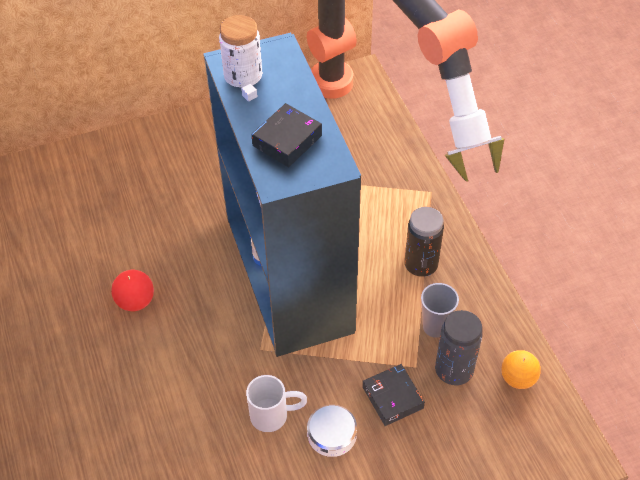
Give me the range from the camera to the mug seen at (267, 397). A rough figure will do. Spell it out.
one hundred seventy-three centimetres

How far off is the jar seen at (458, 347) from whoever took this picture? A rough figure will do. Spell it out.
one hundred sixty-four centimetres

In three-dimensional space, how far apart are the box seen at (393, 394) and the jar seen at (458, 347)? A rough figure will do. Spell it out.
fifteen centimetres

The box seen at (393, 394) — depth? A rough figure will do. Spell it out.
one hundred seventy-one centimetres

